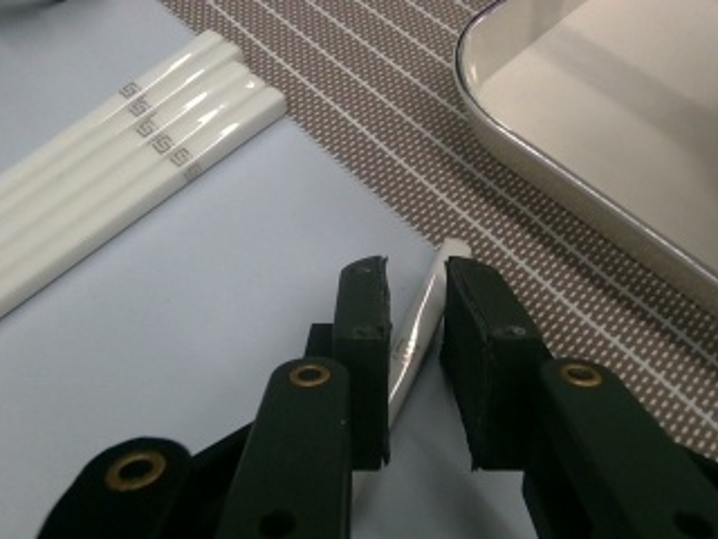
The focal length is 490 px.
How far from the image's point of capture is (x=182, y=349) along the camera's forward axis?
0.113 metres

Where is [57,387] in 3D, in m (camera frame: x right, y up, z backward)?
(-0.067, -0.026, -0.110)

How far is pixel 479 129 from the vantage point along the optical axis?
0.126 metres

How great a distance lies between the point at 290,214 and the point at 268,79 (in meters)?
0.050

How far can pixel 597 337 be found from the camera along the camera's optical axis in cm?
11.0

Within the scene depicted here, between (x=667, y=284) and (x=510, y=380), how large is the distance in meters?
0.071

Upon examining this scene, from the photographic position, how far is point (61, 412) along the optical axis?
108 mm

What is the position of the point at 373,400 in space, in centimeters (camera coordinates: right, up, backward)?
(0.2, -2.0, -7.3)

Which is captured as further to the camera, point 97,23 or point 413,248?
point 97,23

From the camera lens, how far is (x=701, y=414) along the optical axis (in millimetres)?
102

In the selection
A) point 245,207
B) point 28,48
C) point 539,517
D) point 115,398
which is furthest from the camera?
point 28,48

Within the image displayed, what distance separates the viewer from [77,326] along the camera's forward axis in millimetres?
116

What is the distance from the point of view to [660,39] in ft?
0.498

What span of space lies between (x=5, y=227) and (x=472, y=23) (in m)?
0.132

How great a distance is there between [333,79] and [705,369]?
125 mm

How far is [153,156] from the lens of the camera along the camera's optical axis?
131 millimetres

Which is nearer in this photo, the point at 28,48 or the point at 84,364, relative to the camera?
the point at 84,364

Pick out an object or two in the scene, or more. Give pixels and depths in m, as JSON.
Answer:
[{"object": "brown striped placemat", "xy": [528, 212], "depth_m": 0.126}, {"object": "metal tray", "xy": [620, 144], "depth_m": 0.133}]
